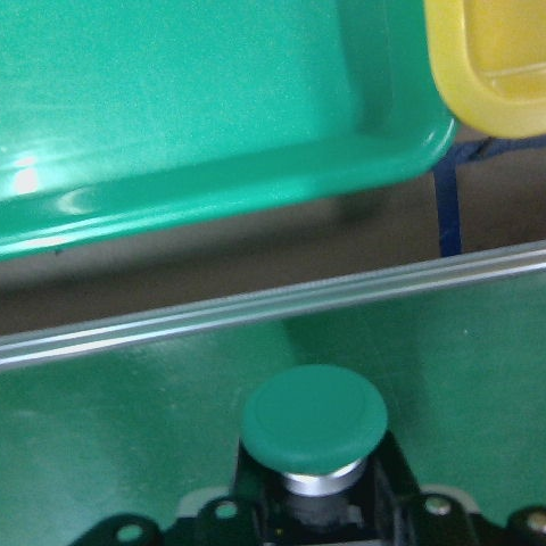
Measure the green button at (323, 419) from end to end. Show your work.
Real size ≈ 3.8 cm
Endpoints: (243, 419), (386, 419)
Apparent size = 386 − 243 = 143 px
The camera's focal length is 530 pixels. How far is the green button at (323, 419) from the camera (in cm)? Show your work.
Depth = focal length × real size / apparent size = 530 × 3.8 / 143 = 14.1 cm
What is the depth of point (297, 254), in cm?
24.8
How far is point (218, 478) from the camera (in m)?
0.202
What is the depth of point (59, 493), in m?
0.201
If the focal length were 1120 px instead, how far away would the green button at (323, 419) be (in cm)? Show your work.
Depth = focal length × real size / apparent size = 1120 × 3.8 / 143 = 29.8 cm
